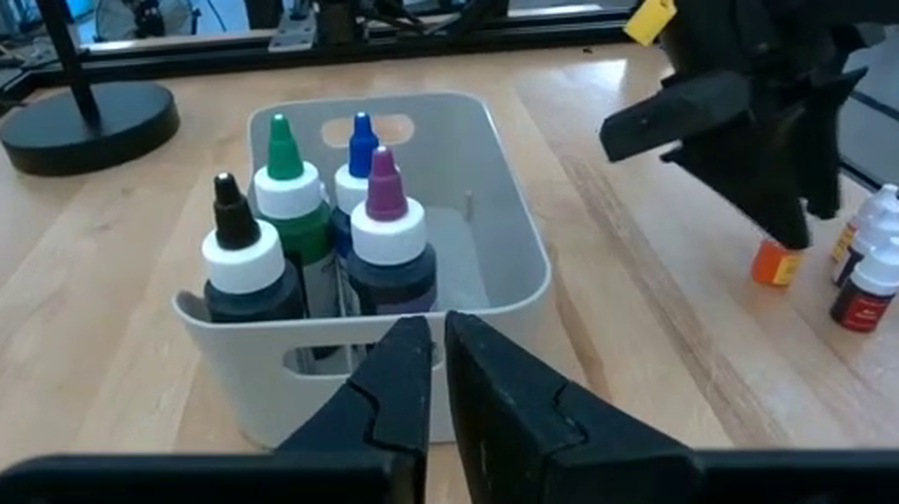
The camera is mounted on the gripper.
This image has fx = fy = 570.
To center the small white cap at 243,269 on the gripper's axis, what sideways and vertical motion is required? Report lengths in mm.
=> 58 mm left, then 26 mm down.
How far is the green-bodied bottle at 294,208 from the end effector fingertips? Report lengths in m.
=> 0.141 m.
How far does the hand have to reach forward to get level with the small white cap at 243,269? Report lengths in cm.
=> 8.5 cm.
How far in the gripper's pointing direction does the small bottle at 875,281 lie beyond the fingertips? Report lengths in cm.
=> 14.6 cm.
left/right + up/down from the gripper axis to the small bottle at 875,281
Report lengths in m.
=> 0.226 m right, then 0.059 m down.
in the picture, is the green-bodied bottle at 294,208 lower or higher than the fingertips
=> Higher.
